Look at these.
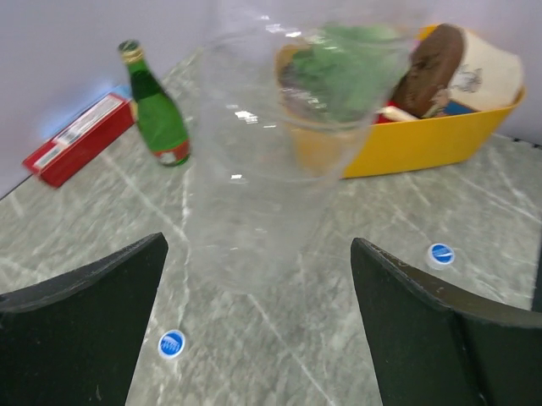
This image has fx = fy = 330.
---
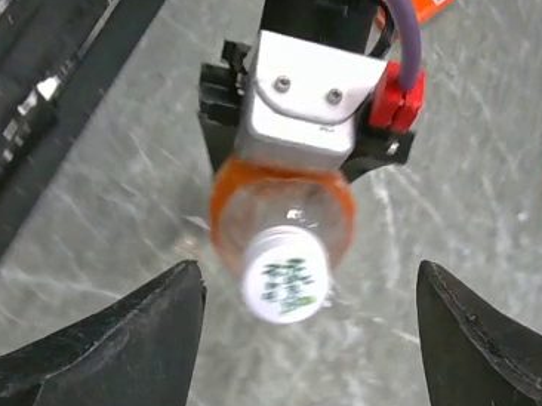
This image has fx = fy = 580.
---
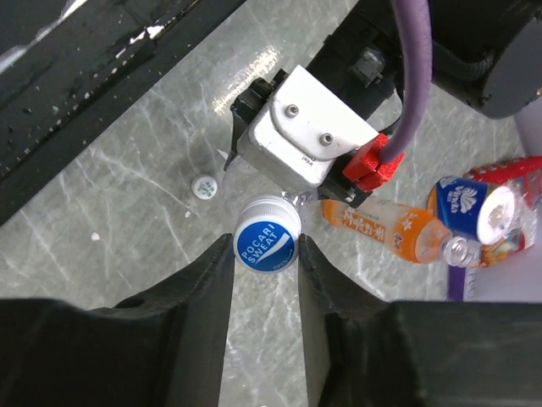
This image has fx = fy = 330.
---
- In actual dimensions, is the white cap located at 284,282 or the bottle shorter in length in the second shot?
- The white cap
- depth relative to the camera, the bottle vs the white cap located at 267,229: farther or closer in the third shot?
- Farther
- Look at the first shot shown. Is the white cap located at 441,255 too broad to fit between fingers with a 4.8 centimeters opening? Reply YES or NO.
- NO
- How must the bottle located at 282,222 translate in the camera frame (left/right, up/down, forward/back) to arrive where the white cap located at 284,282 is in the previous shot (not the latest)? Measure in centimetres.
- Right: 0.3 centimeters, down: 1.9 centimeters and back: 2.2 centimeters
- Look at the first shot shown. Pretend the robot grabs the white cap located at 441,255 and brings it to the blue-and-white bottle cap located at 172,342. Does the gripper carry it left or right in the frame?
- Left
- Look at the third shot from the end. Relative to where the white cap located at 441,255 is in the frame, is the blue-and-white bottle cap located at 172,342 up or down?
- Down
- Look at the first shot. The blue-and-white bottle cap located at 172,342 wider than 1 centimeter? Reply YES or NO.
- YES
